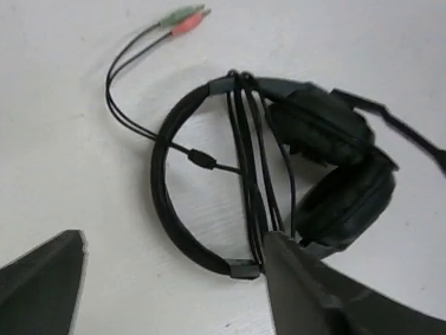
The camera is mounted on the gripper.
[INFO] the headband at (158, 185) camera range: 37 centimetres.
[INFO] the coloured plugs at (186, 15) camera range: 41 centimetres.
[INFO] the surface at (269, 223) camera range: 41 centimetres.
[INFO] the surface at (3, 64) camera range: 37 centimetres.
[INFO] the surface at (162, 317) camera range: 38 centimetres.
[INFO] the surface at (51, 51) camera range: 38 centimetres.
